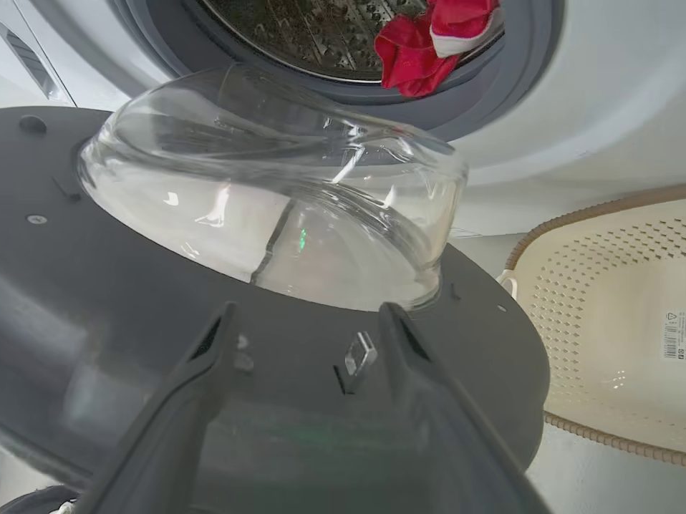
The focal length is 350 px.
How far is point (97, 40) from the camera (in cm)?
28.1
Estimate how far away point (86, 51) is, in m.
0.299
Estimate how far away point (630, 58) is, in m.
0.190
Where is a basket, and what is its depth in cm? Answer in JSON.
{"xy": [592, 284], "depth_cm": 41.0}
